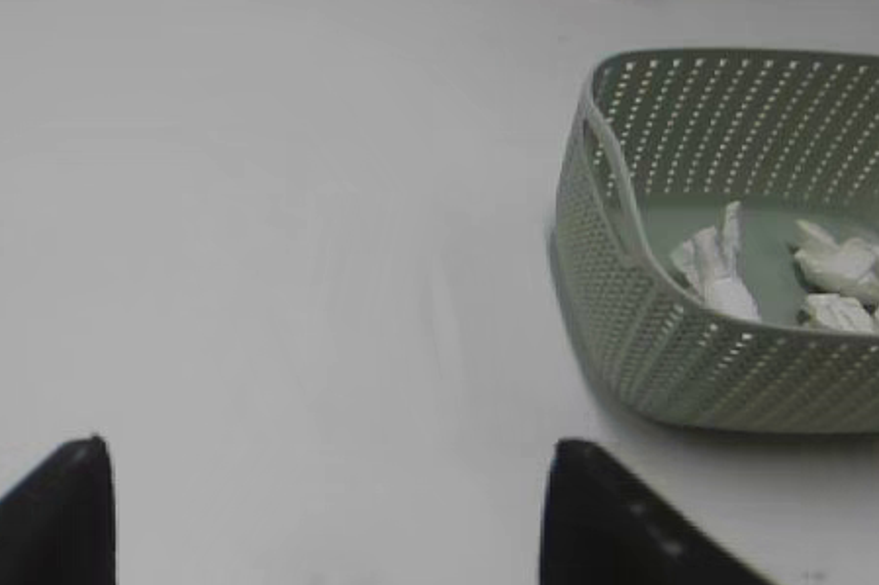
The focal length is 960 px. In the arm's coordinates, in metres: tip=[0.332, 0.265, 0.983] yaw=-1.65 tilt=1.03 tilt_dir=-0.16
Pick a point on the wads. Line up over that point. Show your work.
Wads: pixel (850, 272)
Spot straight below the gripper: below the image
Error right in the image ≈ 0.260 m
Error up in the image ≈ 0.212 m
Image right, in the arm's axes = (cos(yaw), sin(yaw)) = (cos(-1.65), sin(-1.65)) = (-0.079, -0.997)
Image up, in the arm's axes = (-sin(yaw), cos(yaw)) = (0.997, -0.079)
Move = error right × image right + error up × image up = 0.260 × (-0.079, -0.997) + 0.212 × (0.997, -0.079) = (0.191, -0.276) m
Goal = tip + move = (0.332, 0.265) + (0.191, -0.276) = (0.523, -0.011) m
Distance to move = √(0.191² + (-0.276)²) = 0.336 m
Already lined up (within 0.02 m)? 0.336 ≥ 0.02, so no
